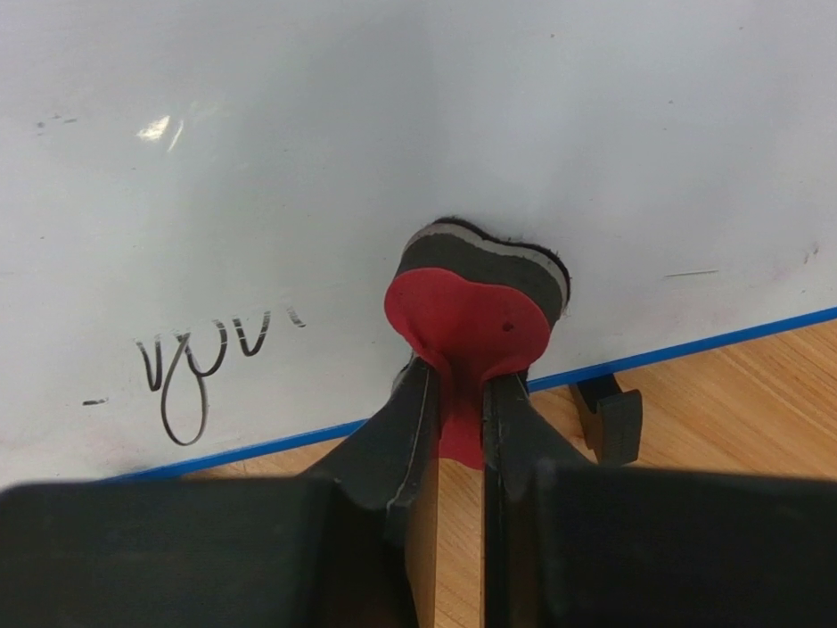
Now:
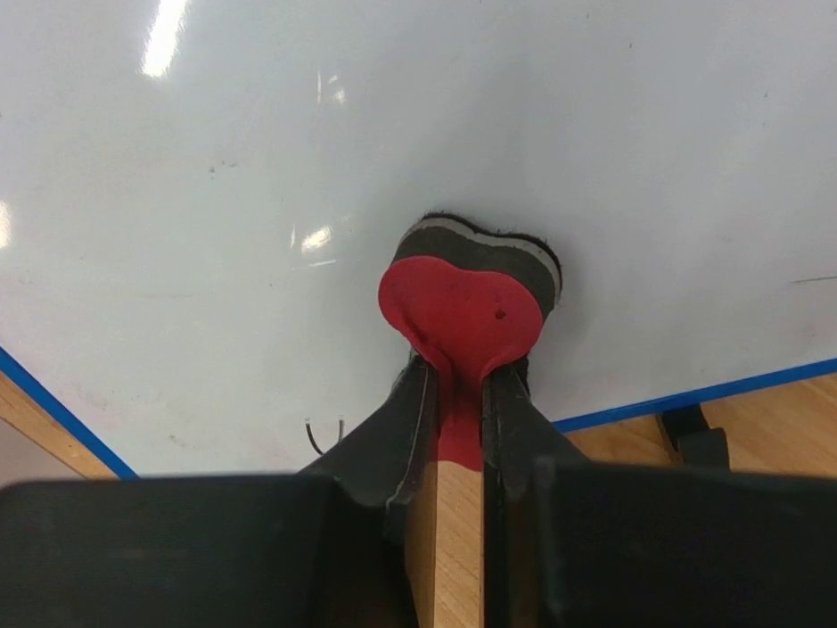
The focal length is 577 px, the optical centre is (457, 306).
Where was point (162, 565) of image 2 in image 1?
on the gripper
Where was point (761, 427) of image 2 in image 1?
[658, 379]
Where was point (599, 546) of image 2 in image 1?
on the gripper
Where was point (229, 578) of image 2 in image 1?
on the gripper
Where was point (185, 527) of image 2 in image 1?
on the gripper
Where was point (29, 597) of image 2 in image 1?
on the gripper
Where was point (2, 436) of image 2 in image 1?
out of view
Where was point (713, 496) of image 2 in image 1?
on the gripper
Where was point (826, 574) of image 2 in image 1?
on the gripper
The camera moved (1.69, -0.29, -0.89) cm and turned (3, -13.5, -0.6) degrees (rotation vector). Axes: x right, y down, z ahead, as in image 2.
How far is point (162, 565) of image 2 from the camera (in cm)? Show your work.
In image 1: it moves with the camera, so can't triangulate
Depth ≈ 3.2 cm
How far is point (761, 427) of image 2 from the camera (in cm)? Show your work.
In image 1: (658, 379)
Lens distortion: small
With the camera's turn undone = (658, 379) rotated by (-3, 13.5, 0.6) degrees = (829, 424)
Shift in x = 829 - 761 = 68 px
Pixels from centre = 829 - 457 = 372 px
Depth = (focal length × move right - pixels from centre × move ahead) / shift = (577 × 1.69 - 372 × (-0.89)) / 68 = (975.13 - (-331.08)) / 68 = 1306.21 / 68 = 19.2 cm
